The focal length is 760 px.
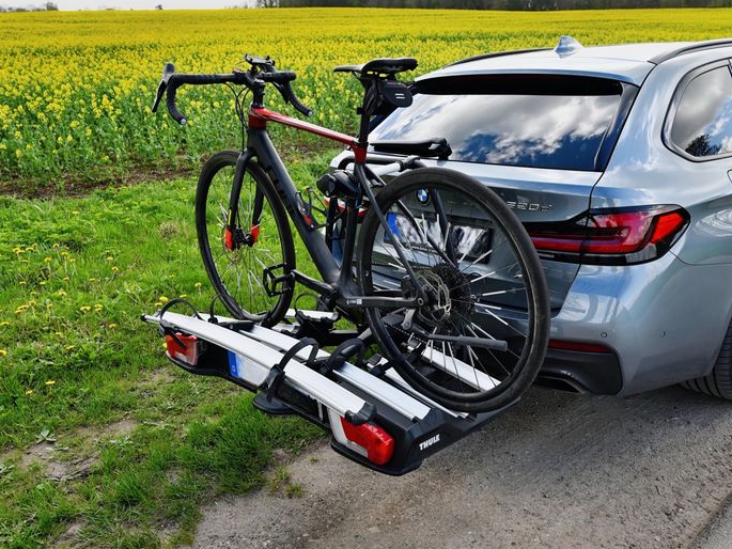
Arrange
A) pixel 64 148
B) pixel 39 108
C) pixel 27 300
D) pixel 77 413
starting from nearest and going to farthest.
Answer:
pixel 77 413 → pixel 27 300 → pixel 64 148 → pixel 39 108

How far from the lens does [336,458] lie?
3171mm

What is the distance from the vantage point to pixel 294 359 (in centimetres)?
284

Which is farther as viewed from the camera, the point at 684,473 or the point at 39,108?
the point at 39,108

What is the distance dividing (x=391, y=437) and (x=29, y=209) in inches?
218

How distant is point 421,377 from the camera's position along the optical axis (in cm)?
283

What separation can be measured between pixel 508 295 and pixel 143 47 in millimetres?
21367

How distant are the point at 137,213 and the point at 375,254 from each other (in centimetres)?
433

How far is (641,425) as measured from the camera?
3353 mm

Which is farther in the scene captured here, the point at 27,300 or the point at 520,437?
the point at 27,300

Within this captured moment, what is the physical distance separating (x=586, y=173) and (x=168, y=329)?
184cm

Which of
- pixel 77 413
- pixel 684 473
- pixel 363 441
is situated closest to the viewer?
pixel 363 441

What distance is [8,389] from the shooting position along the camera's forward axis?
379 centimetres

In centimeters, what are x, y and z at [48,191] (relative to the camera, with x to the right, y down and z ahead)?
(-329, -86, 806)

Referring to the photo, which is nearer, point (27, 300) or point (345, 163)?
point (345, 163)

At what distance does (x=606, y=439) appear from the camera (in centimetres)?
325

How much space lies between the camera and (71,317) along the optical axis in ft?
15.1

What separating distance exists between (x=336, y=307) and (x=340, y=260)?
0.77ft

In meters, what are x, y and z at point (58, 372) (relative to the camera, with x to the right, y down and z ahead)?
(-1.58, 0.50, 3.99)

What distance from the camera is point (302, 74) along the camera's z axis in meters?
14.3

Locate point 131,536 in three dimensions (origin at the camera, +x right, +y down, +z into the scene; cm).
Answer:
(-81, 91, 268)

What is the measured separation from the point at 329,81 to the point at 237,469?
37.3ft

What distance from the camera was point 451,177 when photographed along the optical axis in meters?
2.52
